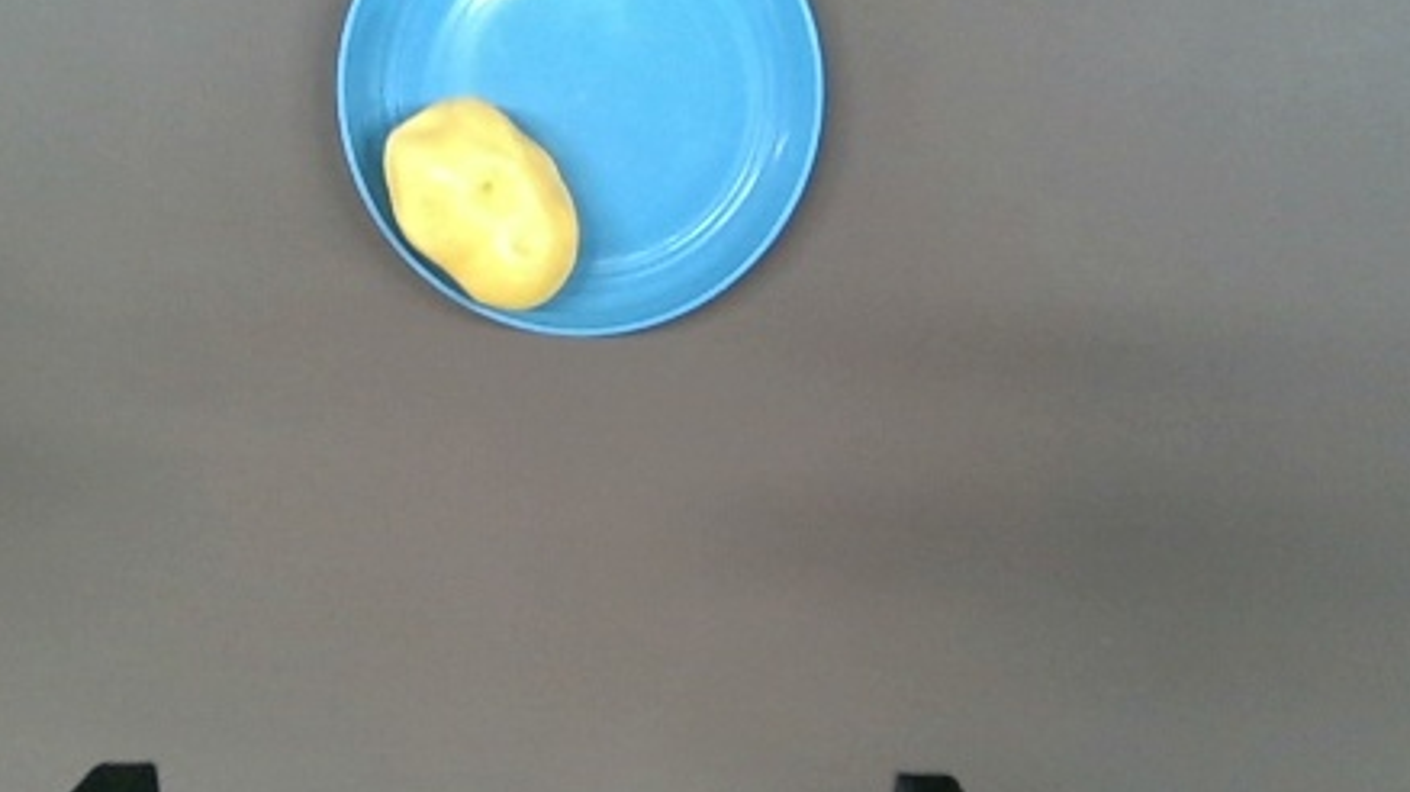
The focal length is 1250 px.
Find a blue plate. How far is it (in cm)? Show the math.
Pixel: (677, 56)
Endpoints: (336, 90), (825, 90)
Size in pixels = 825 - 336 = 489 px
Real size: about 20.3 cm
Distance from the camera = focal length * real size / size in pixels = 1250 * 20.3 / 489 = 51.9 cm
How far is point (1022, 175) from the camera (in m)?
0.543
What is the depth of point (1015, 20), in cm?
52.6
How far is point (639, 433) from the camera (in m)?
0.573
